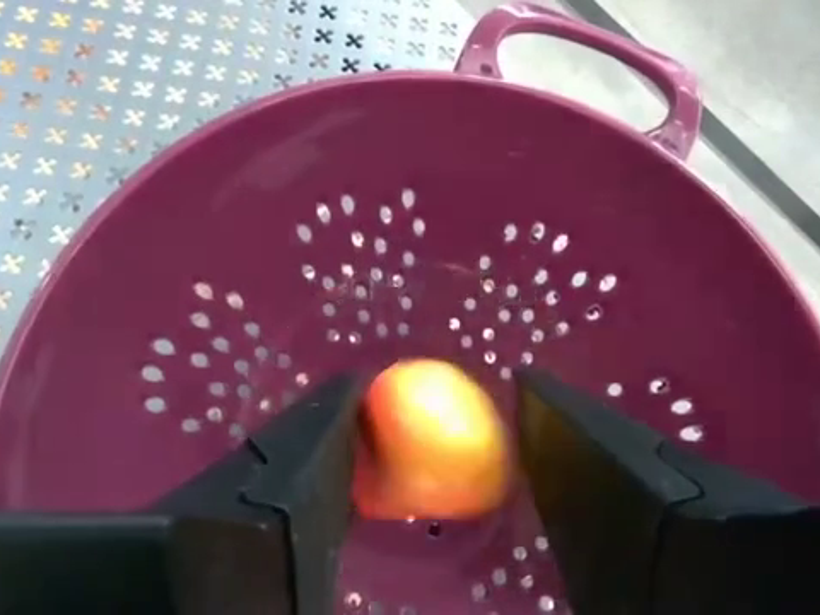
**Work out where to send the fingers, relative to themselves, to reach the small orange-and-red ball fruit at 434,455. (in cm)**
left: 0.4cm; down: 0.2cm; back: 1.5cm

